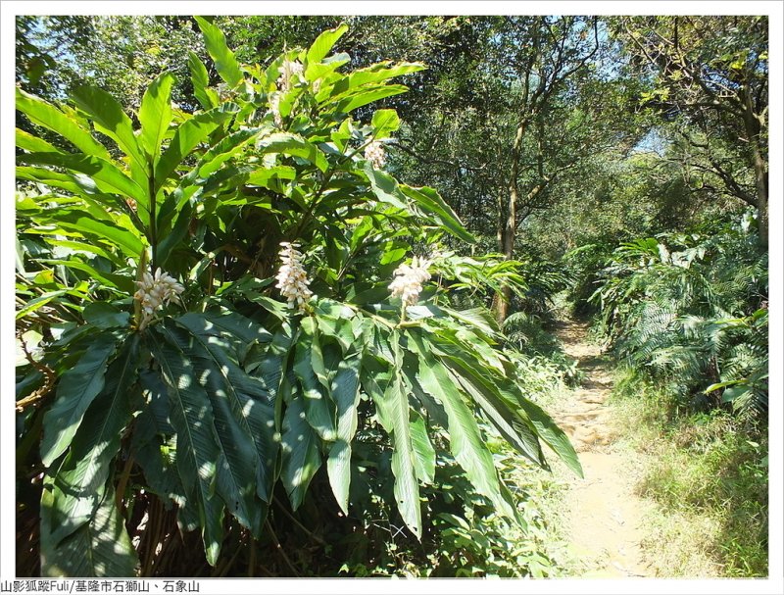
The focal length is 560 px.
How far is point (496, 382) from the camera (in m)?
1.514
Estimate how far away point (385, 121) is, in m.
1.640
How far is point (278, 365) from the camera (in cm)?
143.6
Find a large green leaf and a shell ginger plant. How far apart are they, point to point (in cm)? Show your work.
Large green leaf: pixel (192, 435), depth ≈ 125.3 cm
Shell ginger plant: pixel (232, 327), depth ≈ 145.1 cm
Gap across the image ≈ 23.3 cm
Depth gap = 145.1 - 125.3 = 19.8 cm
Distance = √(gap across the image² + depth gap²) = √(23.3² + 19.8²) = 30.6 cm
